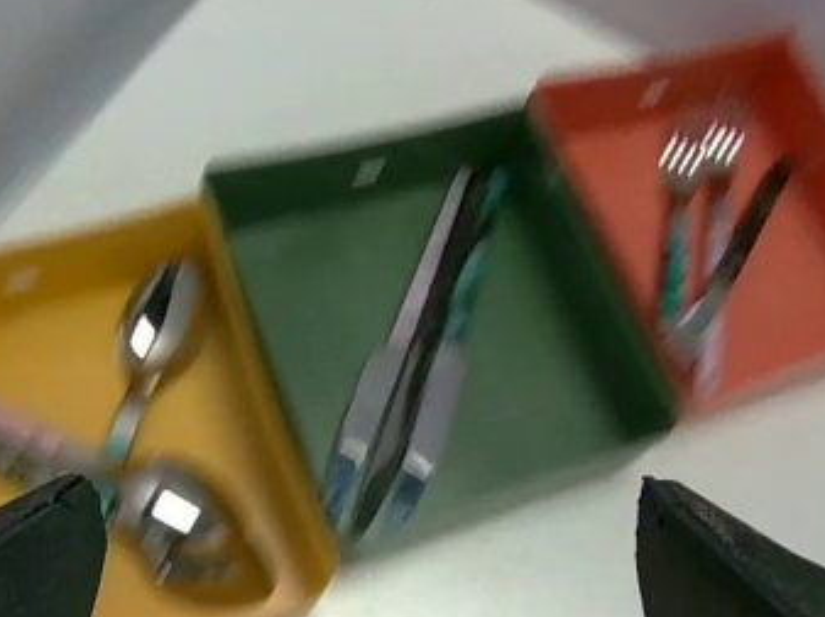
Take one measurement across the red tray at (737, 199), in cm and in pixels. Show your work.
True size ≈ 20.6 cm
Edge pixels: (668, 60), (823, 370)
Size in pixels = √((823 - 668)² + (370 - 60)²) = 347 px
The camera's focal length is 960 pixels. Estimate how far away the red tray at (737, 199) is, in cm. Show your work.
Depth = focal length · true size / size in pixels = 960 · 20.6 / 347 = 57.0 cm
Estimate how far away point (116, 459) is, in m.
0.45
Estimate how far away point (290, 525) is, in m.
0.46
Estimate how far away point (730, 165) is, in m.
0.60
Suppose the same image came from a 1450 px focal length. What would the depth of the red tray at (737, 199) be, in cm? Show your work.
Depth = focal length · true size / size in pixels = 1450 · 20.6 / 347 = 86.1 cm
